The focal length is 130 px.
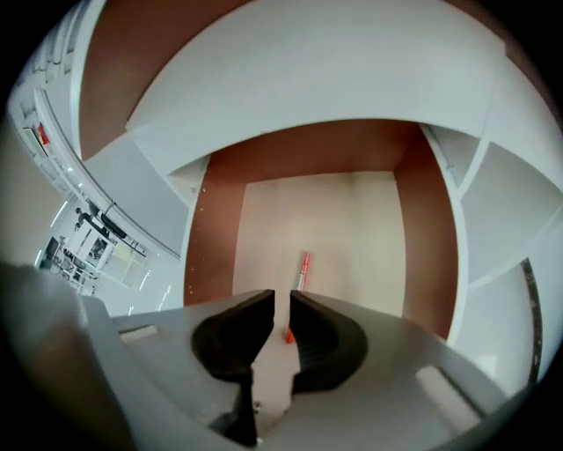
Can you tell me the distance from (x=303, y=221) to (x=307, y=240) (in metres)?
0.03

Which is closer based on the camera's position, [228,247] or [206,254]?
[206,254]

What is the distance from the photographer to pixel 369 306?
0.508 feet

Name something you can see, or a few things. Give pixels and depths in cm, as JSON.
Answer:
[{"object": "open drawer", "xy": [263, 203], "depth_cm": 24.2}, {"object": "red pen", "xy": [301, 282], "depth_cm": 18.8}]

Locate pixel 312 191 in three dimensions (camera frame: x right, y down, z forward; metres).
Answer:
(0.056, -0.058, 0.220)

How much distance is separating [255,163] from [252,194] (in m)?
0.07

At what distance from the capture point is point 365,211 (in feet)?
0.62

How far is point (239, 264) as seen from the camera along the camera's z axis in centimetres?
22.7

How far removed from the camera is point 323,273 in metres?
0.19

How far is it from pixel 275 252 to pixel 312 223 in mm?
77

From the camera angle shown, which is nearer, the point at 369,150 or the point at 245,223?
the point at 369,150

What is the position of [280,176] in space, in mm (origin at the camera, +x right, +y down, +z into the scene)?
(-1, -91, 238)

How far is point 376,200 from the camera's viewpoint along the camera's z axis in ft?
0.61

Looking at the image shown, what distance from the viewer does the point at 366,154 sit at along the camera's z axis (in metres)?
0.16

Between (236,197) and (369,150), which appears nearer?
(369,150)

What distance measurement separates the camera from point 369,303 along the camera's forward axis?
0.16 m

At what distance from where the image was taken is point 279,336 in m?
0.18

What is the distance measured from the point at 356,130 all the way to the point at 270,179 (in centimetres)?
16.6
